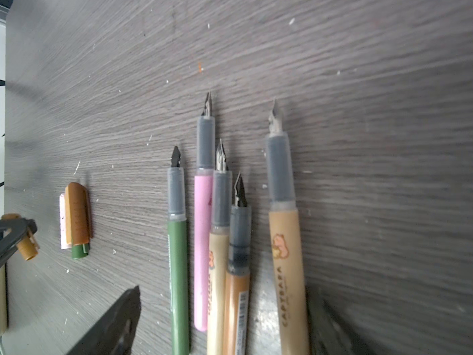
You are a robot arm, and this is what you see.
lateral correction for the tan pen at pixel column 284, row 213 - right
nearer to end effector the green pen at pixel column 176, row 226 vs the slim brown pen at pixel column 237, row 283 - the slim brown pen
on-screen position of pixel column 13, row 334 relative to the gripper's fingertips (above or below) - below
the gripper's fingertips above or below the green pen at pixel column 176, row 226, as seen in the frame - below
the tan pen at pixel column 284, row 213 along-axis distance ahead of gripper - 0.014 meters
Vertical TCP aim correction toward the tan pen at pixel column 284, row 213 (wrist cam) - up
